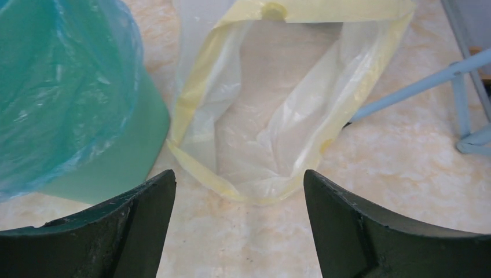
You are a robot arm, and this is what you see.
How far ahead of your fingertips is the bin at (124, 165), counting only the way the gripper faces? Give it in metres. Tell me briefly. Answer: Around 0.098 meters to go.
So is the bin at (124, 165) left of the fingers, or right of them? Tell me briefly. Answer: Left.
